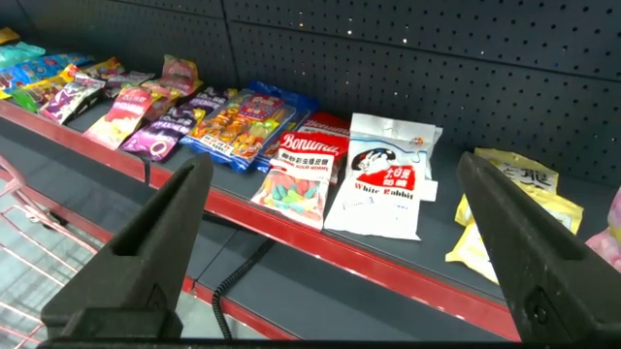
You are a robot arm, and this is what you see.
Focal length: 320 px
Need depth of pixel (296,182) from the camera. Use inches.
20.8 inches
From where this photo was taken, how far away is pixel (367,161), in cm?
52.6 centimetres
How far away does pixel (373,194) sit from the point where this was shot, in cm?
49.4 centimetres
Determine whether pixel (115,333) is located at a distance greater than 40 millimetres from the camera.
yes
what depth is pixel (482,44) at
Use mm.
488 millimetres
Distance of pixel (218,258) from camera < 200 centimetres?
yes
